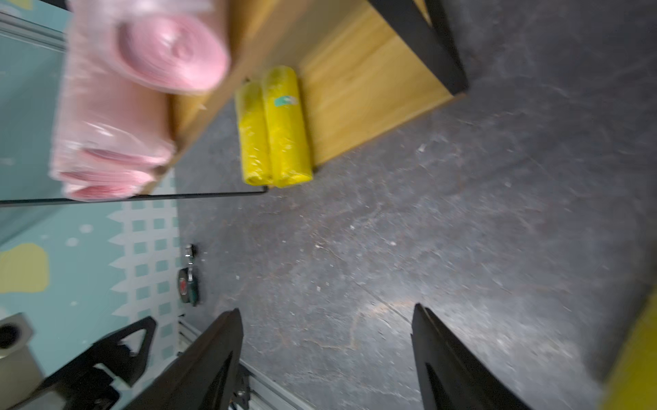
Align with the pink roll at pixel (160, 40): left or right?
[A] left
[B] right
A
In the tool frame, what's the up-or-down component of the offset to the outermost yellow roll at pixel (288, 141) from the tool axis?
[A] 21 mm down
[B] 21 mm up
B
Must the jaws be moved left so they line up with the outermost yellow roll at pixel (288, 141)?
[A] No
[B] Yes
B
